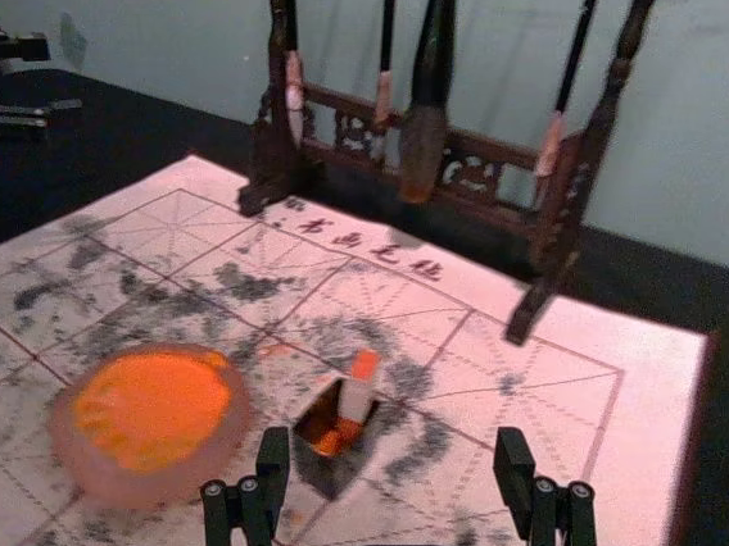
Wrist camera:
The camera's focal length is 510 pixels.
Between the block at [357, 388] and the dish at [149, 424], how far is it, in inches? 4.6 inches
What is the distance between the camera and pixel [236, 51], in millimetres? 568 millimetres, roughly.
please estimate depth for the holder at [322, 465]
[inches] 8.8 inches from the camera.
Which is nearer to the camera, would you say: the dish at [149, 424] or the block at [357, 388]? The block is nearer.
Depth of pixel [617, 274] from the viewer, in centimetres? 38.2 centimetres.
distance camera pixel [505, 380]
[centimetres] It's about 30.0 centimetres away.
